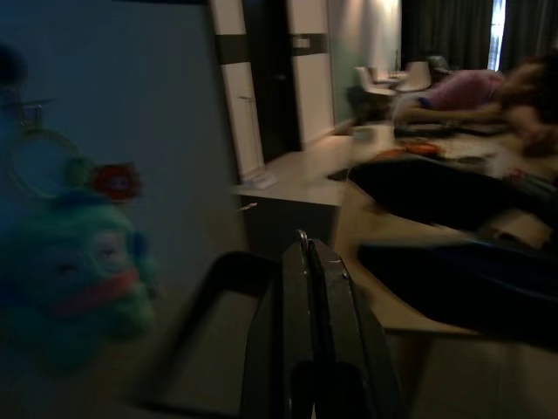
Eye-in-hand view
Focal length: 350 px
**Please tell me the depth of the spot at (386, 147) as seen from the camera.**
103.9 cm

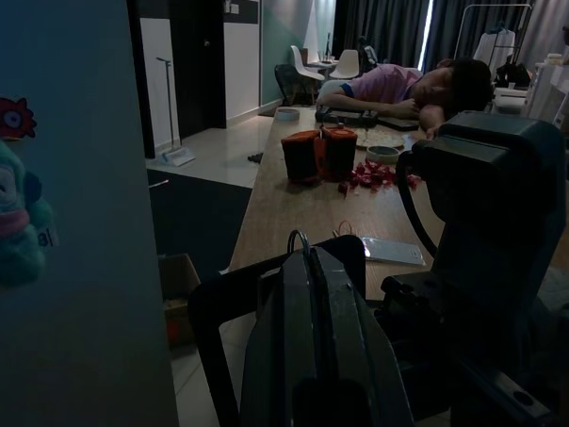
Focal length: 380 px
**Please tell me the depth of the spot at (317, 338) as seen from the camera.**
7.4 cm

